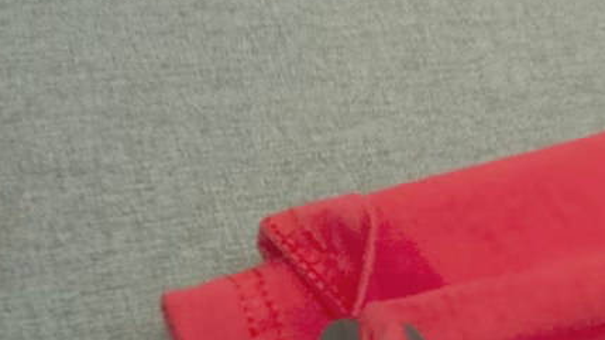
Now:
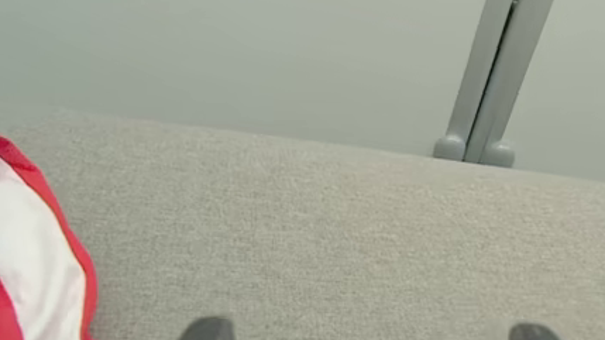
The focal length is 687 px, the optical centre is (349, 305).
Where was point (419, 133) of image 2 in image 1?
out of view
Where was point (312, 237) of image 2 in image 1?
out of view
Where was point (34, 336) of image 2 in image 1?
out of view
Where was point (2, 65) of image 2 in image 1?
out of view
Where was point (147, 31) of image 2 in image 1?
out of view
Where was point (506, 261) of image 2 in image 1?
out of view
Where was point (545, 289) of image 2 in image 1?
out of view
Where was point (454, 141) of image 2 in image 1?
out of view
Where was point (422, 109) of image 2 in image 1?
out of view
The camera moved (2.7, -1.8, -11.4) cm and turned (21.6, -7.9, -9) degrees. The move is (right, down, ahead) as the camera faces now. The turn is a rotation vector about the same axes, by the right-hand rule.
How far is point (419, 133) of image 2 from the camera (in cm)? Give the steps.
Same point in image 1: out of view, so can't triangulate
Depth ≈ 86.4 cm
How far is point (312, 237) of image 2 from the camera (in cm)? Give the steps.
Same point in image 1: out of view, so can't triangulate
Depth ≈ 37.3 cm
